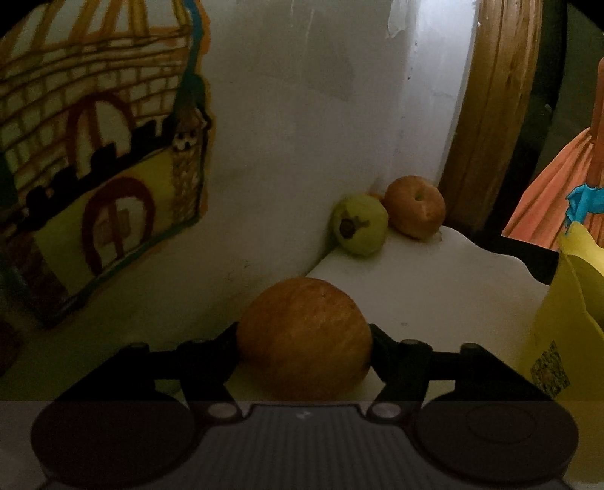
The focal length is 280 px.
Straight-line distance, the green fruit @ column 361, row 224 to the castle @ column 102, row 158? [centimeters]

It's about 19.2 centimeters.

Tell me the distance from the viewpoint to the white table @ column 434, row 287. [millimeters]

Approximately 228 millimeters.

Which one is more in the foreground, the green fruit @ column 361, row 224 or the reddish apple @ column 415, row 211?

Going with the green fruit.

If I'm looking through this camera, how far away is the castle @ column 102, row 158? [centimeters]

Depth: 5.6 centimeters.

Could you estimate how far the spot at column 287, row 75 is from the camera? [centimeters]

Estimated at 10.7 centimeters.

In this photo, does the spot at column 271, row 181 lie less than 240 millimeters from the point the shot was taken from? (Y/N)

Y.

